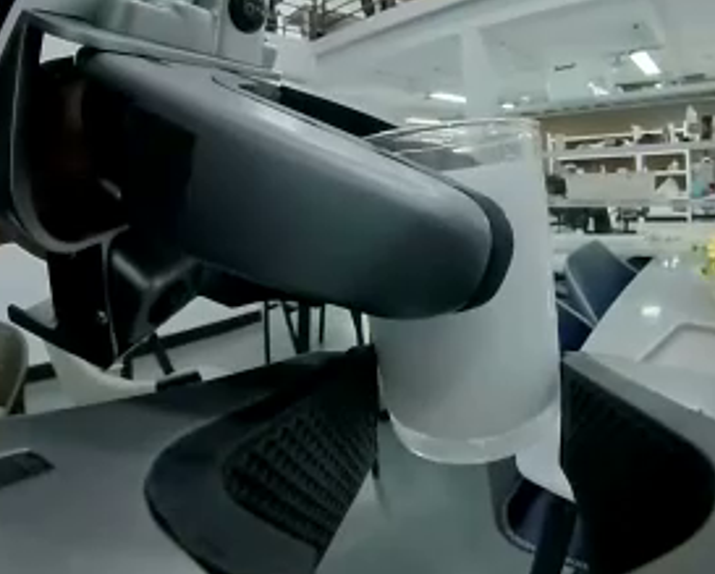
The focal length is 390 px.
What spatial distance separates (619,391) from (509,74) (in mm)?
4609

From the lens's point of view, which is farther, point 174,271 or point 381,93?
point 381,93

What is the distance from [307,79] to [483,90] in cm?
259.4

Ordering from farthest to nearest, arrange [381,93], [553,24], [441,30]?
[381,93]
[441,30]
[553,24]

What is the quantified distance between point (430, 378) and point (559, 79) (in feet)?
11.127

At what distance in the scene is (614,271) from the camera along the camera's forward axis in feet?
3.517

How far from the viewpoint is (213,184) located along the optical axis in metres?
0.067

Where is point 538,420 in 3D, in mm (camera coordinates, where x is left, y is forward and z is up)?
(-48, 106, -40)

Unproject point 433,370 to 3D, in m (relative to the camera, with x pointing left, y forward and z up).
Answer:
(-0.019, 0.106, -0.022)

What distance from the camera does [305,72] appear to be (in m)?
4.698

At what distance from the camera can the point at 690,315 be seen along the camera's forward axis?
68.1 cm

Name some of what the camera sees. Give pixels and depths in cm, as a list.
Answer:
- cup [470, 376]: 10.3 cm

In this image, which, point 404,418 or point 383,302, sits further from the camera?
point 404,418

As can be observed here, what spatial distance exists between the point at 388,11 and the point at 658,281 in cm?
396.8

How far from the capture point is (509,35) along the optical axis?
309.9 cm

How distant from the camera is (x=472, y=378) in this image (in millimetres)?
103

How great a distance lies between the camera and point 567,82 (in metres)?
2.581

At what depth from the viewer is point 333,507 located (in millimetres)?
106
